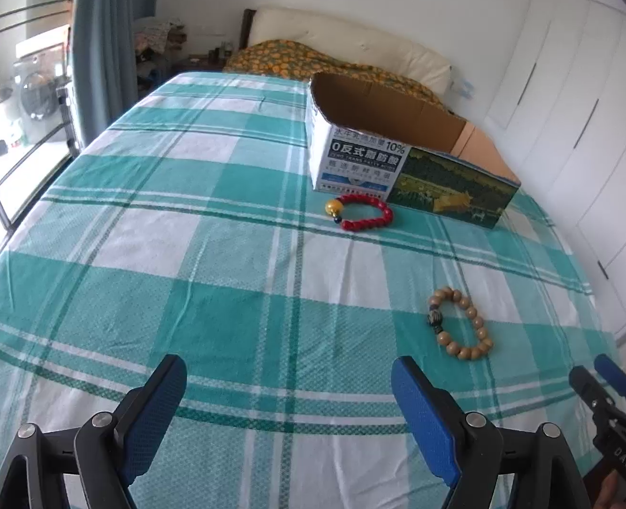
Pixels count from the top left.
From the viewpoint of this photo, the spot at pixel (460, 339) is 22.6 cm away.
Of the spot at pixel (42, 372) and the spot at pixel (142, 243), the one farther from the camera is the spot at pixel (142, 243).
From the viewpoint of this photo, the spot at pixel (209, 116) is 40.9 cm away.
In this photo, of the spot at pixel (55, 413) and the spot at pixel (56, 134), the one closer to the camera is the spot at pixel (55, 413).
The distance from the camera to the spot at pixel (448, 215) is 35.3 cm.
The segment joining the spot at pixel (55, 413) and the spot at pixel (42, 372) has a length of 3.1 cm.
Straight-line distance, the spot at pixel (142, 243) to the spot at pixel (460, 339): 28.2 cm.
